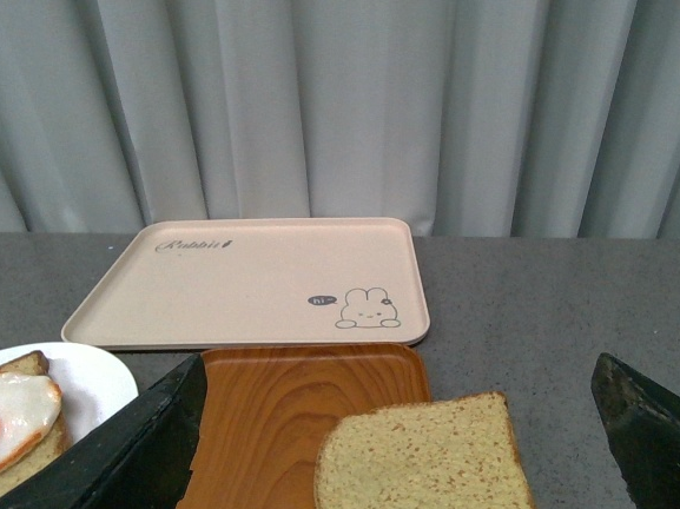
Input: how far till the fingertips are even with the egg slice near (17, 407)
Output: Around 6.7 in forward.
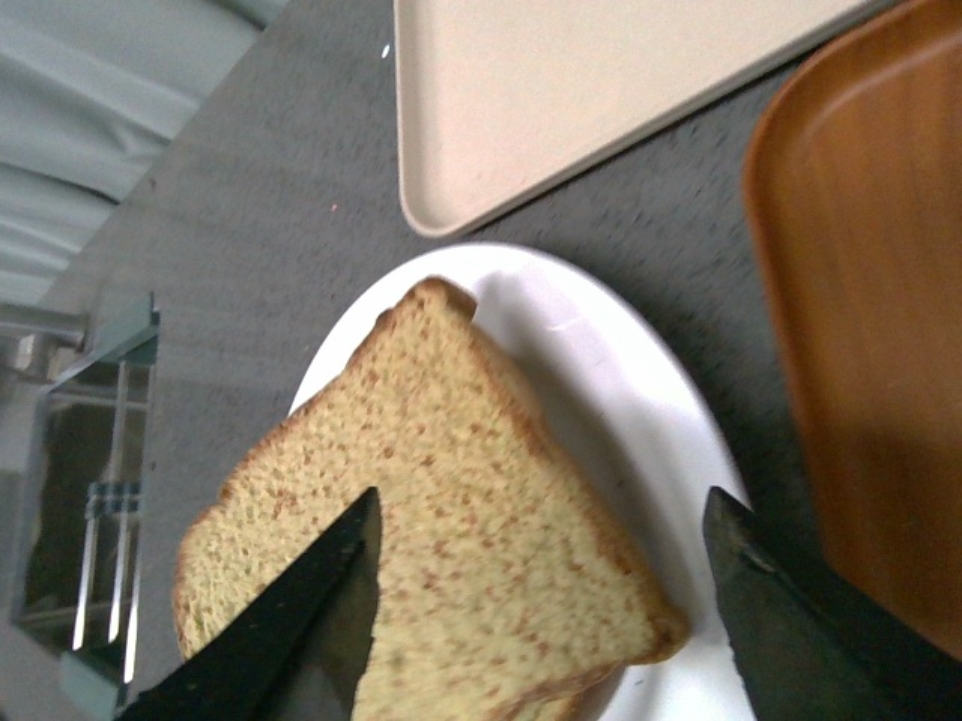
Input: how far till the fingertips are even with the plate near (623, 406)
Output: Around 2.1 in forward.
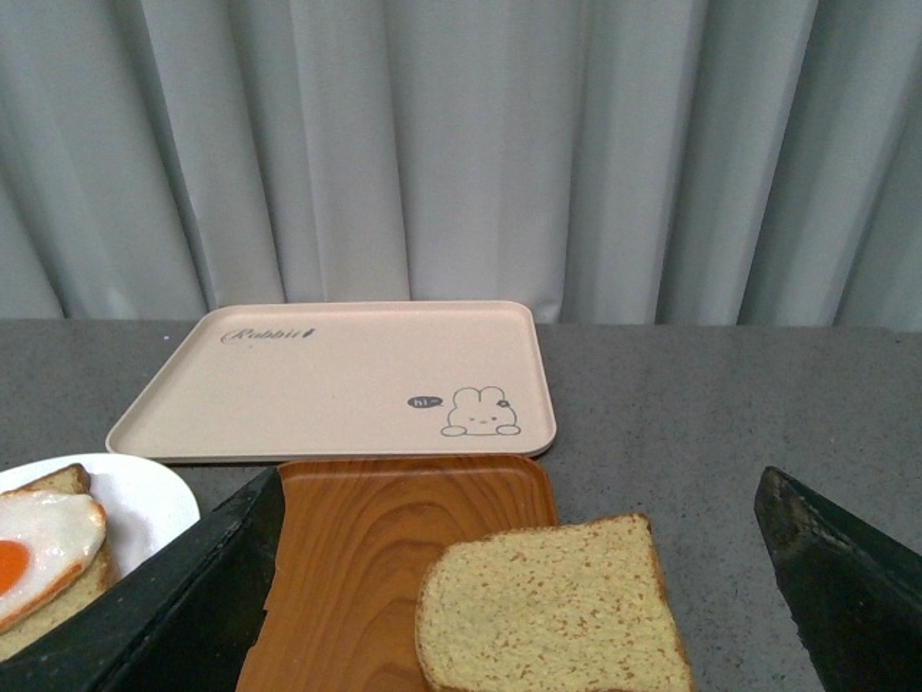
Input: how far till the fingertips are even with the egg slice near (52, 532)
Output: Around 6.7 in forward.
